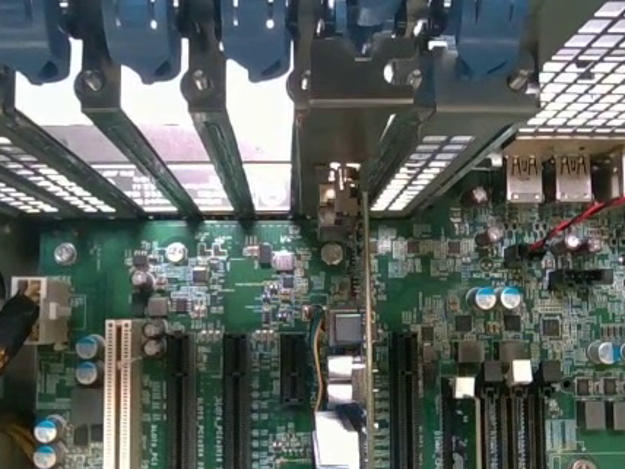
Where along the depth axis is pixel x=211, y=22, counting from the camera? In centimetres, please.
10.7cm.
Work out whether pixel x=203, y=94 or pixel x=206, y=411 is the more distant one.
Pixel x=206, y=411.
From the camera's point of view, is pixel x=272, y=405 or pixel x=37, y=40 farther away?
Pixel x=272, y=405.
